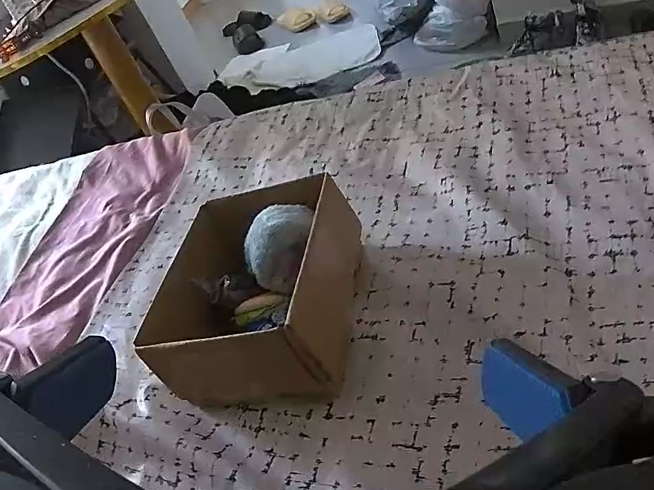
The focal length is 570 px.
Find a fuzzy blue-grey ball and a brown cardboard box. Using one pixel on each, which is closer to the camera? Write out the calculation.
Fuzzy blue-grey ball: pixel (278, 236), depth ≈ 53.9 cm
Brown cardboard box: pixel (210, 367), depth ≈ 46.2 cm
Depths: 46.2 < 53.9
Closer to the camera: brown cardboard box
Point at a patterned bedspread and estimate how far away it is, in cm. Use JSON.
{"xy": [652, 205], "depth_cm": 49.0}
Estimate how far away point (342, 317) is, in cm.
50.2
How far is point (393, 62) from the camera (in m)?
1.834
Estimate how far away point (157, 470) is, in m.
0.492
